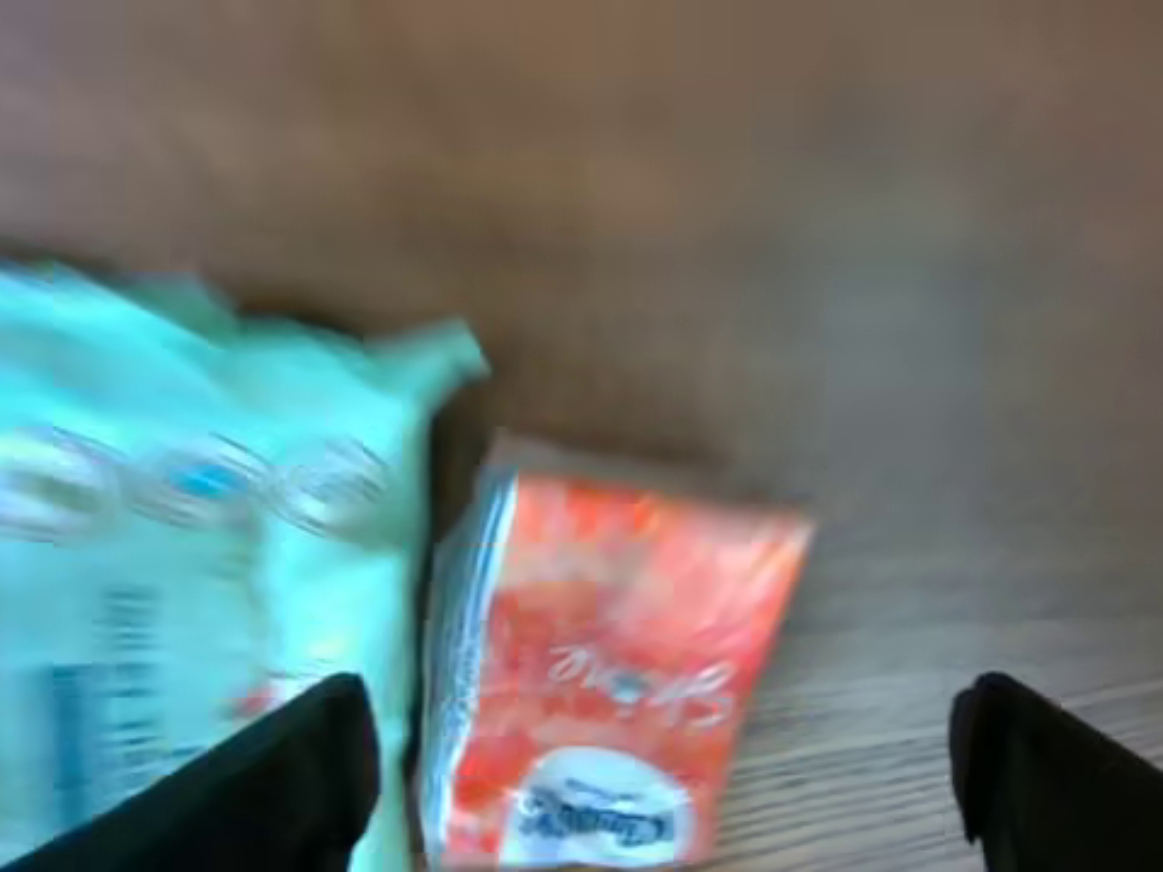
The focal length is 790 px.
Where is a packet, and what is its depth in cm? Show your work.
Pixel: (611, 592)
Opposite edges: (427, 653), (741, 713)
Size in pixels = √((741 - 427)² + (713 - 653)²) = 320 px
Real size ≈ 5.5 cm
Depth = focal length · real size / size in pixels = 790 · 5.5 / 320 = 13.6 cm
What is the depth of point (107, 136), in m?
0.109
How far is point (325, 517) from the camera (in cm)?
10.8
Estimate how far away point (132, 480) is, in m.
0.095
